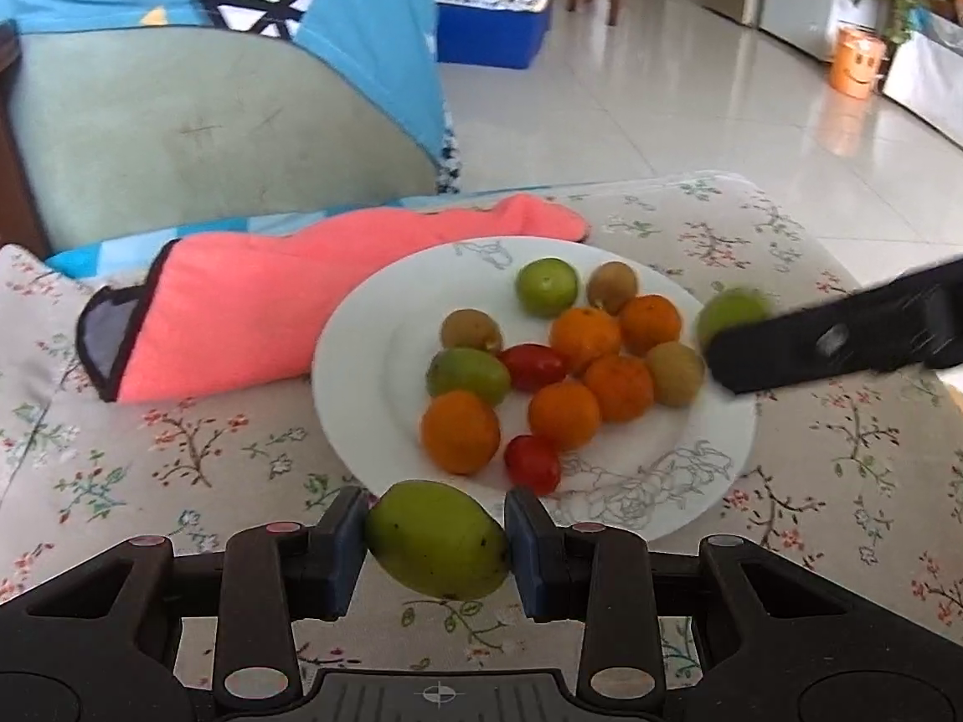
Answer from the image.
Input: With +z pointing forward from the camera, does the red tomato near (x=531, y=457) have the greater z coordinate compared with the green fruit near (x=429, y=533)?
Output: yes
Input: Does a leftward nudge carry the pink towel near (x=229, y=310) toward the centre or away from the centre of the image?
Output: away from the centre
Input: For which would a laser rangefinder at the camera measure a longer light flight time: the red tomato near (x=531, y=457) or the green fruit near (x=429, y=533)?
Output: the red tomato
